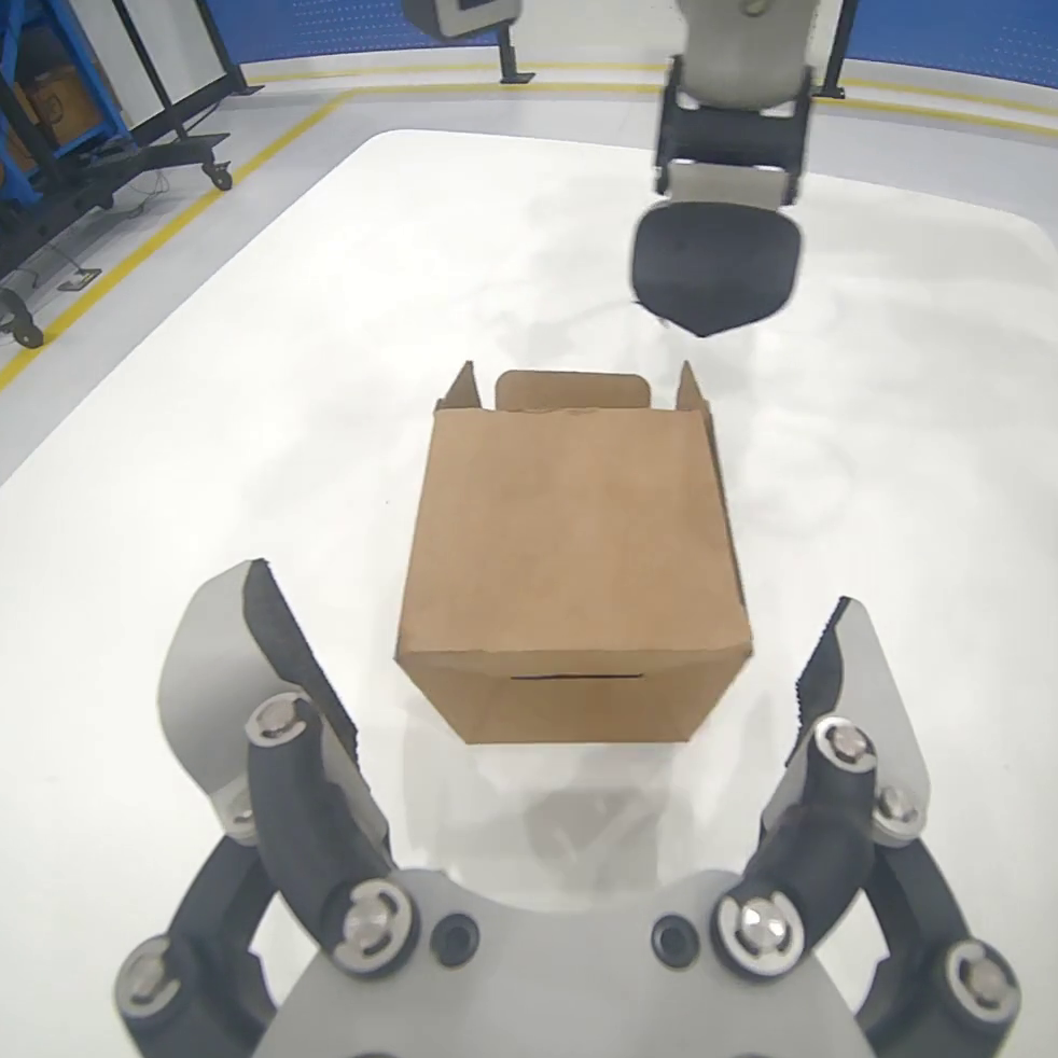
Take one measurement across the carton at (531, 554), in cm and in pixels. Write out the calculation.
True span ≈ 8.0 cm
Edges: (410, 554), (735, 555)
Span in the image = √((735 - 410)² + (555 - 554)²) = 325 px
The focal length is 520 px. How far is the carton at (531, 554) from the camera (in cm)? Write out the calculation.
Distance = focal length × true span / span in the image = 520 × 8.0 / 325 = 12.8 cm
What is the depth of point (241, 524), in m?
0.234
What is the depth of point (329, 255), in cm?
35.3
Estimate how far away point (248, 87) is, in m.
2.514
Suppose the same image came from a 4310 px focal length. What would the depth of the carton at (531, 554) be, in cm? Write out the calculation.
Distance = focal length × true span / span in the image = 4310 × 8.0 / 325 = 106.1 cm
